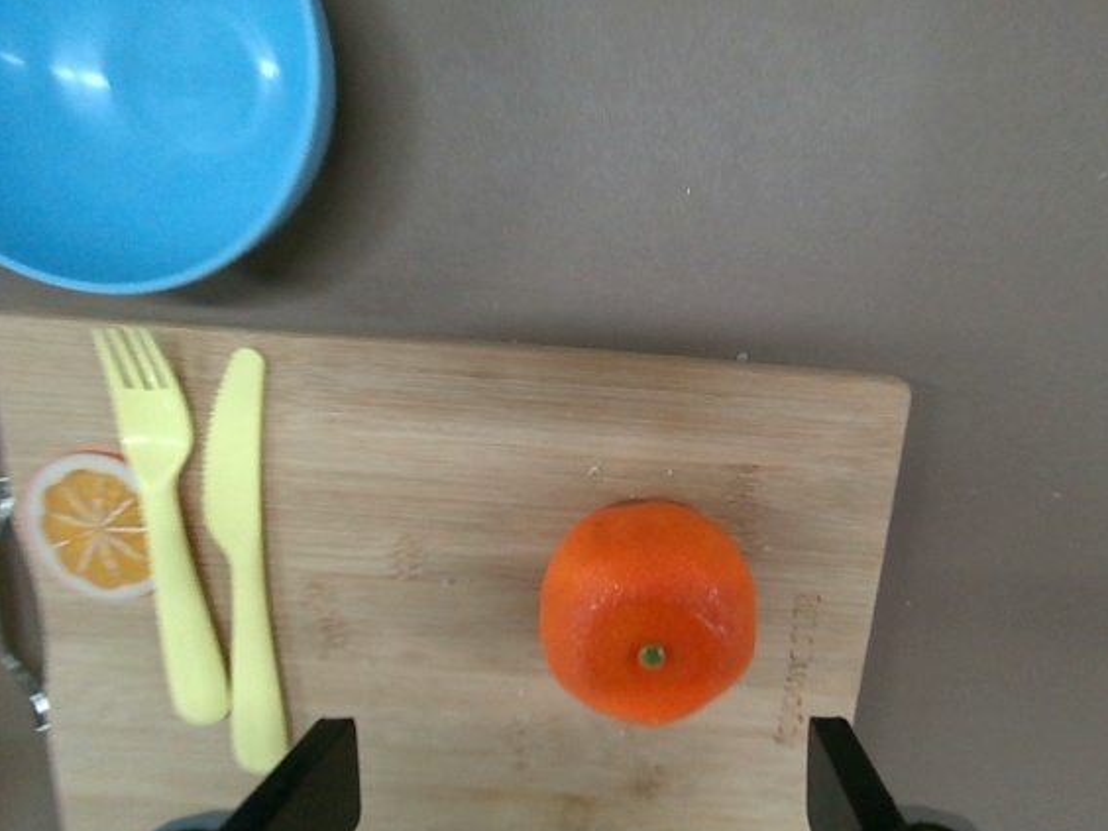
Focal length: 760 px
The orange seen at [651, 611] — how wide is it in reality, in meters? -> 0.070m.
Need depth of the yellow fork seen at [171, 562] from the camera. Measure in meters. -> 0.283m.
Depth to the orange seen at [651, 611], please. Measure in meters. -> 0.232m.
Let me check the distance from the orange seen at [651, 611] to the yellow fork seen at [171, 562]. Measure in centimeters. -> 18.5cm.
